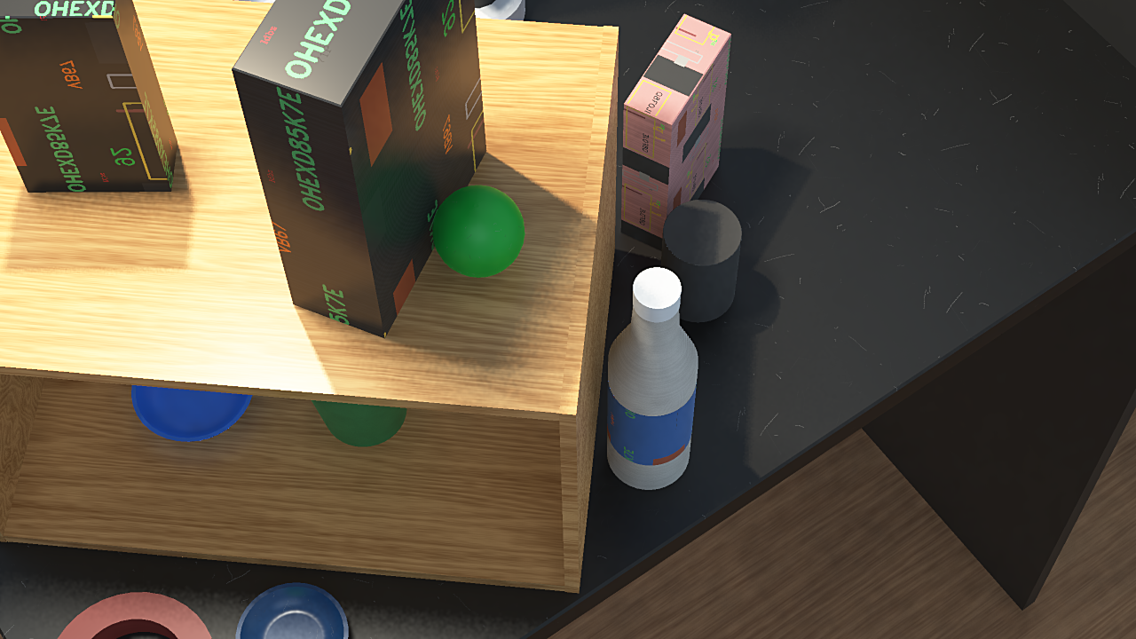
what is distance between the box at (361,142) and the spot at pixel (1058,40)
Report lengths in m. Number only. 0.80
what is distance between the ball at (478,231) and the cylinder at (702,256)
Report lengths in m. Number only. 0.31
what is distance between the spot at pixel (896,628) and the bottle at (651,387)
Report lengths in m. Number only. 1.15
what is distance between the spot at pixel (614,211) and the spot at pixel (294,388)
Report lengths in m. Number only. 0.38
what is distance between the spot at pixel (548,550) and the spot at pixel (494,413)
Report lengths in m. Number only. 0.26
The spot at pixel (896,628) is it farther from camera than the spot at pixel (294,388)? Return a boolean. True
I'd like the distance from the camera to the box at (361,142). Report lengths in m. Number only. 1.00
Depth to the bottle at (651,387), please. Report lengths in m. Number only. 1.27
